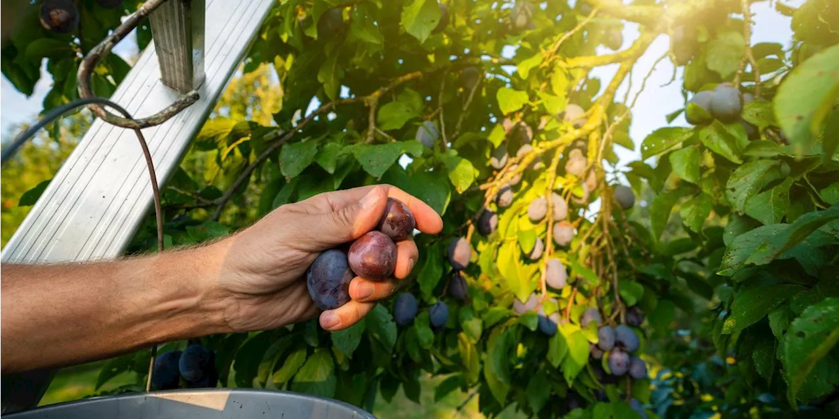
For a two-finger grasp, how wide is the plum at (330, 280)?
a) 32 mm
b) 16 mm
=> a
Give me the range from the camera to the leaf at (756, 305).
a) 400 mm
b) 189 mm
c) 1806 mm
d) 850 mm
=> a
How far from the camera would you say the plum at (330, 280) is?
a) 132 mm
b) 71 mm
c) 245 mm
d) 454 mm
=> d
